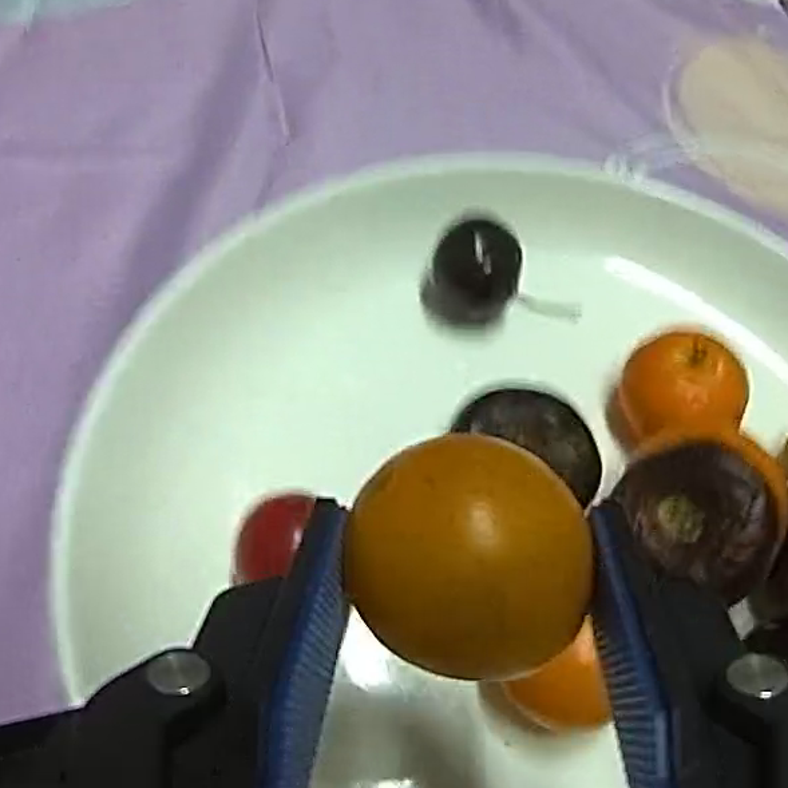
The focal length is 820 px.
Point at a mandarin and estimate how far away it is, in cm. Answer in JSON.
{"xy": [682, 381], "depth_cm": 22.0}
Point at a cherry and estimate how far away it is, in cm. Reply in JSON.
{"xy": [472, 265], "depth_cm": 23.8}
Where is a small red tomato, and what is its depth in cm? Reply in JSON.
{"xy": [272, 535], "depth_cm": 17.3}
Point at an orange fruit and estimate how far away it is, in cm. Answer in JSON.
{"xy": [472, 573], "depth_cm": 9.8}
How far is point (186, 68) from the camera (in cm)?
33.2
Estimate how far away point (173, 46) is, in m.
0.34
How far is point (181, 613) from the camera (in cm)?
17.5
